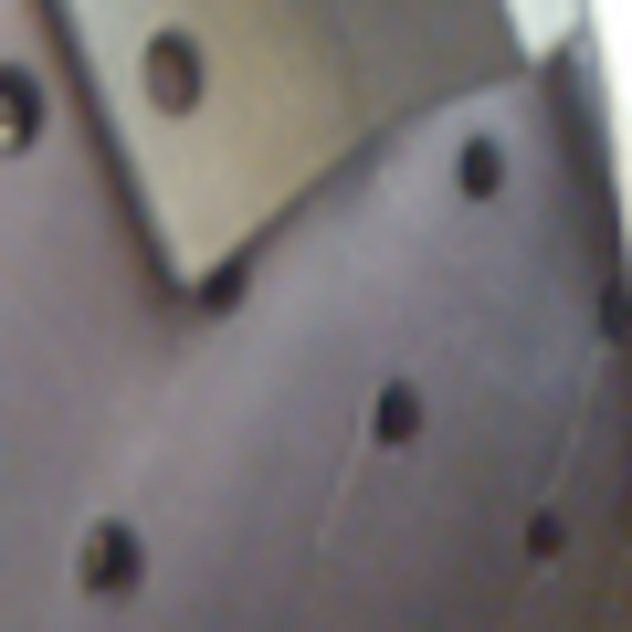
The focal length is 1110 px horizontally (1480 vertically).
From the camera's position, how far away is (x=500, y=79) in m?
0.101

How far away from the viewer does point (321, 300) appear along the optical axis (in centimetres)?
11.9

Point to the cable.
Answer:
(626, 152)

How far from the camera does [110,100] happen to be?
0.343 ft

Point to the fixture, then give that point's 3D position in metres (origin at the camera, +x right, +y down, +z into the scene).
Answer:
(279, 26), at (-0.004, -0.022, 0.113)

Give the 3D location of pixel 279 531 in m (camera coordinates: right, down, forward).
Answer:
(-0.004, 0.017, 0.116)

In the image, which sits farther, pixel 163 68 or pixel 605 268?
pixel 605 268

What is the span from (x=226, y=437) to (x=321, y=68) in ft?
0.100

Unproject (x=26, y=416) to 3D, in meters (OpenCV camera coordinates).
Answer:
(-0.028, 0.007, 0.104)

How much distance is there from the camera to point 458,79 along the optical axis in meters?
0.106

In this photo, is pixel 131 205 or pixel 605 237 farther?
pixel 605 237

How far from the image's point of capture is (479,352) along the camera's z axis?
0.129 meters

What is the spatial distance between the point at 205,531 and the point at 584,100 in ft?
0.208

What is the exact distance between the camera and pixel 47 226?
105mm

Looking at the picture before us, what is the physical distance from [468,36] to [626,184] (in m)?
0.042

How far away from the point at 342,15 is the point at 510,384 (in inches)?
1.55

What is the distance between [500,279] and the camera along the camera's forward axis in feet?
0.427

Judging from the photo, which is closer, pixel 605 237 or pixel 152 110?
pixel 152 110

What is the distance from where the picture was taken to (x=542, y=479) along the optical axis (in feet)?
0.436
